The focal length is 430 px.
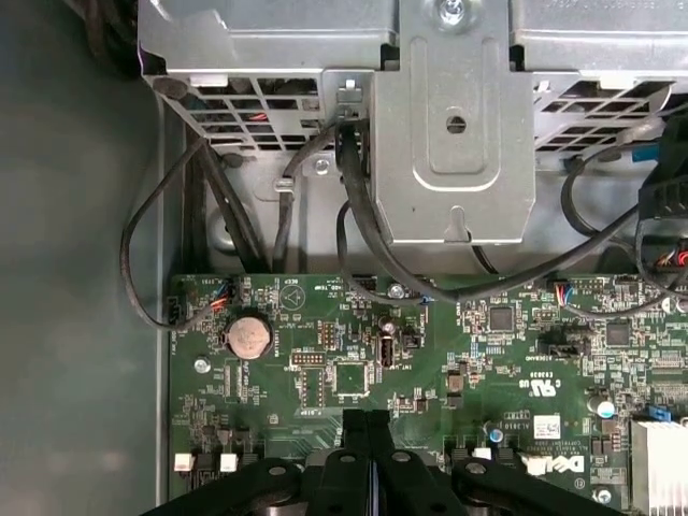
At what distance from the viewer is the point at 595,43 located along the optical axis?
0.431ft

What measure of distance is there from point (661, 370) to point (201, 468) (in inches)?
8.91

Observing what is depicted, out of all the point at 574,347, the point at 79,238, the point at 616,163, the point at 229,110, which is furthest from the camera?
the point at 616,163

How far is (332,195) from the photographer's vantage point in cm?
22.4

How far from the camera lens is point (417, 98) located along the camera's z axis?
0.129 metres

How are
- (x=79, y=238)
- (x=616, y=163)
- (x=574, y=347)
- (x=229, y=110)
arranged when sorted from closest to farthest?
(x=79, y=238) < (x=229, y=110) < (x=574, y=347) < (x=616, y=163)

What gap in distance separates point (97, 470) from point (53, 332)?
0.058 metres

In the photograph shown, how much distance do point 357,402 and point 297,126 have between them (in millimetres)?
131

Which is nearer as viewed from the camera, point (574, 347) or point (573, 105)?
point (573, 105)

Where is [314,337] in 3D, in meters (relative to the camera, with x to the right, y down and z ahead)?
(-0.013, 0.036, 0.208)

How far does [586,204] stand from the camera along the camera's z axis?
22.5 centimetres

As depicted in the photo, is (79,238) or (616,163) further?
(616,163)

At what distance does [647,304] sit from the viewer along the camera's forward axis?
207mm

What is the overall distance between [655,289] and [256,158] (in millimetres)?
213

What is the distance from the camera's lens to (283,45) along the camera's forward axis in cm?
13.1

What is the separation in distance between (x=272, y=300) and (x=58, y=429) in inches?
3.96

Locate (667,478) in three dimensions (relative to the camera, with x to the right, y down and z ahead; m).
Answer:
(0.152, 0.101, 0.198)

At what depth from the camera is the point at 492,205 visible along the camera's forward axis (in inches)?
5.04

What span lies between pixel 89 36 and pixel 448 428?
216 mm

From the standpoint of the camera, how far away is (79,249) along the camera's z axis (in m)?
0.142

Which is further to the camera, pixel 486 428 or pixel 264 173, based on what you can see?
pixel 264 173

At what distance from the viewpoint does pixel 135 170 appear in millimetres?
179

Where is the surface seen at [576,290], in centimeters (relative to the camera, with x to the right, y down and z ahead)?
(11.6, 1.4, 20.9)
